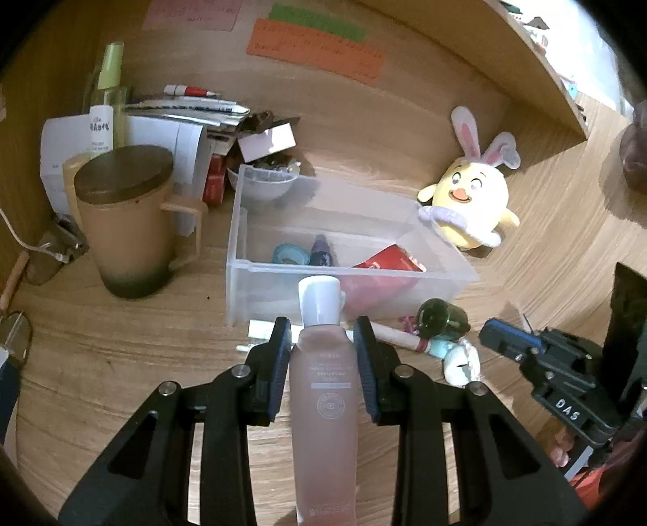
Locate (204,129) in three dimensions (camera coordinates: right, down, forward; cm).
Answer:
(-11.4, -12.6, 19.3)

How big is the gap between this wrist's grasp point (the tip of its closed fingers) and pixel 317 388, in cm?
3.8

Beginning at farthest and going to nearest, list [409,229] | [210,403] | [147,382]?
[409,229], [147,382], [210,403]

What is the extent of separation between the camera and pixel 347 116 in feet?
1.17

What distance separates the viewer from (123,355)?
0.14 m

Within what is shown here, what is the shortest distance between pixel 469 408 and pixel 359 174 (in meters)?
0.44

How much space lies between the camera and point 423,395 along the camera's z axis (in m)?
0.06

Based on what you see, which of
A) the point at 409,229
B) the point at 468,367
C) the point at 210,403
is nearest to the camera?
the point at 210,403

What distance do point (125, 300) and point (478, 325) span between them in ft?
1.39

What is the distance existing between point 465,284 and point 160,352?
30.8 centimetres

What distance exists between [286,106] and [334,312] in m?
0.34

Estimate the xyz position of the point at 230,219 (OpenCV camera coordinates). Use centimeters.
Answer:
(-12.2, -5.5, 30.8)

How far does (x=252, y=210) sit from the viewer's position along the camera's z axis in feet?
0.99

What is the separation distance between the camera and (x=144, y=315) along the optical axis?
17.5cm

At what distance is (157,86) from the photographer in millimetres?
235

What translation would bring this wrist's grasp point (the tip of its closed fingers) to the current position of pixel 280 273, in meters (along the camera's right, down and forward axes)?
(-0.029, -0.027, 0.035)

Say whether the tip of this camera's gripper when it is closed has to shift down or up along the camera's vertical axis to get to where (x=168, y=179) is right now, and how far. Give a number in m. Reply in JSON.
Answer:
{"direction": "up", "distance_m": 0.096}

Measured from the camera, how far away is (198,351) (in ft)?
0.57

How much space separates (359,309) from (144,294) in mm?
203

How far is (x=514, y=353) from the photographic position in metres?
0.13

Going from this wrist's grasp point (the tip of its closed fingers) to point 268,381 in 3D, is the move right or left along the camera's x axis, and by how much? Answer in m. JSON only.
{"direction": "left", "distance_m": 0.018}

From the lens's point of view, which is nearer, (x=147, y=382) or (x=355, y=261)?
(x=147, y=382)

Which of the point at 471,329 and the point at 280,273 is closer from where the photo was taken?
the point at 280,273

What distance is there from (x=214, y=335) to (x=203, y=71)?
13.82 inches

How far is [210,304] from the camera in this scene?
0.21 m

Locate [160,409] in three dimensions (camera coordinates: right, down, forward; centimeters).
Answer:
(-5.0, 4.5, 5.4)

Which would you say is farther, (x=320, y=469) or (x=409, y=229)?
(x=409, y=229)
